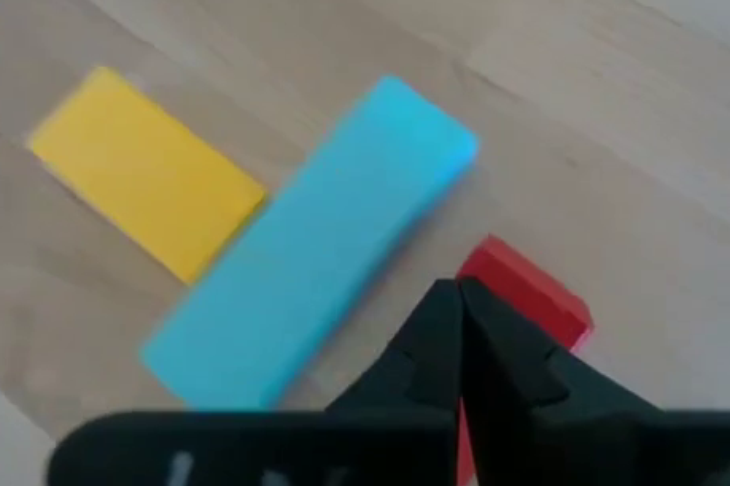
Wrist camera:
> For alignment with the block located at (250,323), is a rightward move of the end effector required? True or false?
False
